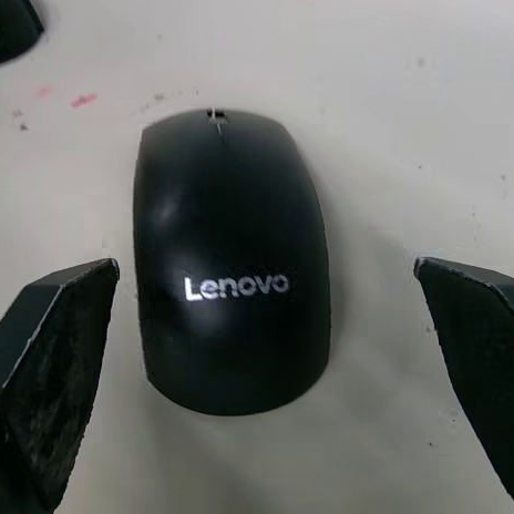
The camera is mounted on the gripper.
(1) Width of the mouse cover please. Measure in mm.
Solution: 53
